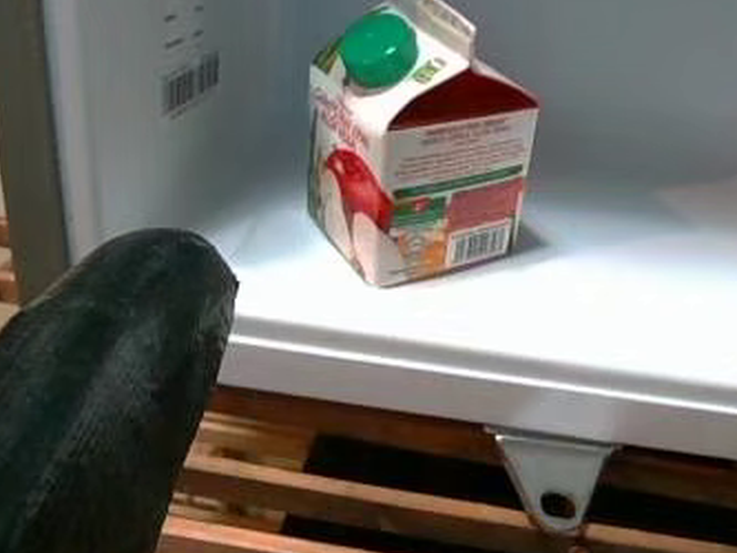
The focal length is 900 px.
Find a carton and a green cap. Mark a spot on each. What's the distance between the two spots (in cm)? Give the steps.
Carton: pixel (421, 133), depth: about 33.9 cm
Green cap: pixel (377, 45), depth: about 34.2 cm
Gap in the image plane: about 3.8 cm
Depth gap = 34.2 - 33.9 = 0.3 cm
Total distance = sqrt(gap in the image plane^2 + depth gap^2) = sqrt(3.8^2 + 0.3^2) = 3.8 cm
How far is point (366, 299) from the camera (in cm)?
35.2
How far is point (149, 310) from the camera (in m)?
0.08
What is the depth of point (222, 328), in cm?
10.0
